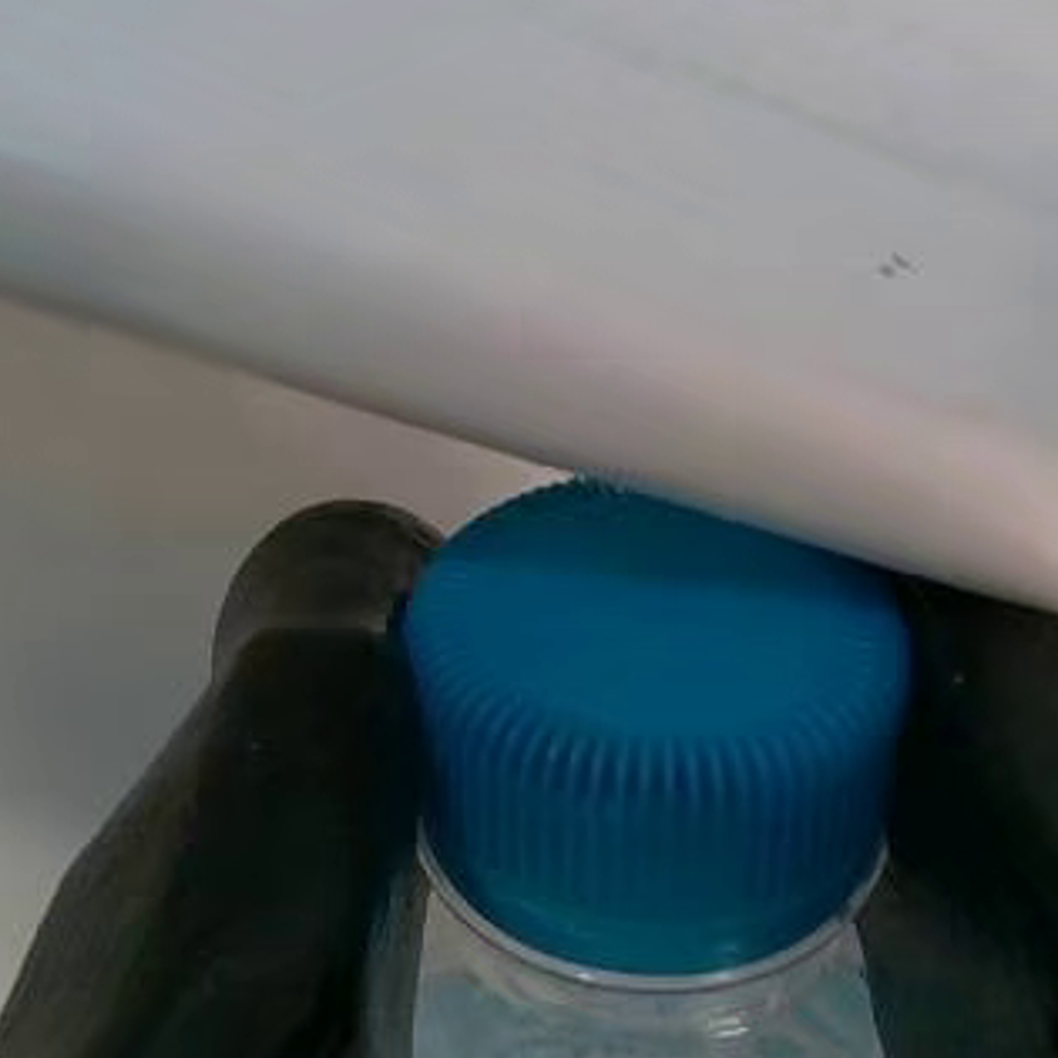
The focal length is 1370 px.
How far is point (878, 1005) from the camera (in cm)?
8.1
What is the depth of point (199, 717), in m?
0.069
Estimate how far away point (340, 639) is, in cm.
7.3
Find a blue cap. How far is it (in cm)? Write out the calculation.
Position in the image: (659, 686)
Edge pixels: (420, 697), (887, 772)
Apparent span = √((887 − 420)² + (772 − 697)²) = 473 px
Actual span ≈ 2.6 cm
Depth = focal length × actual span ÷ apparent span = 1370 × 2.6 ÷ 473 = 7.5 cm
